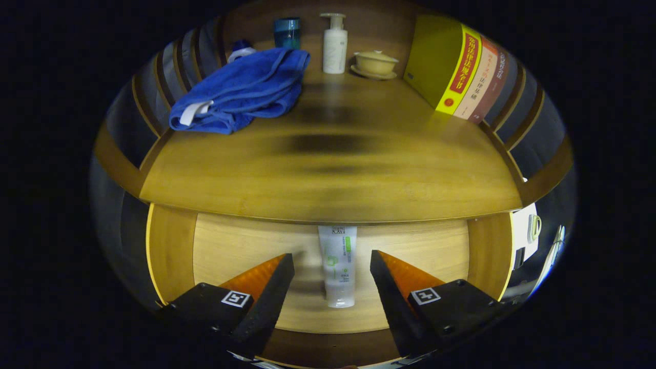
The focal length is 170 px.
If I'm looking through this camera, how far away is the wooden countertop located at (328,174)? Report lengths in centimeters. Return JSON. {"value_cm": 13.2}
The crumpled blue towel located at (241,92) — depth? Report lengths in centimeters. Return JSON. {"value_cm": 12.4}
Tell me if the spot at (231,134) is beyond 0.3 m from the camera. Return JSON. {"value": false}
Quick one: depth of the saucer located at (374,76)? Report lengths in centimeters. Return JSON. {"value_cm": 22.7}
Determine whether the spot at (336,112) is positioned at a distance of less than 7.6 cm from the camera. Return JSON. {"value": false}
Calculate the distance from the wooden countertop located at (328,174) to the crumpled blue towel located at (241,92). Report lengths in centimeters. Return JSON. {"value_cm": 13.6}
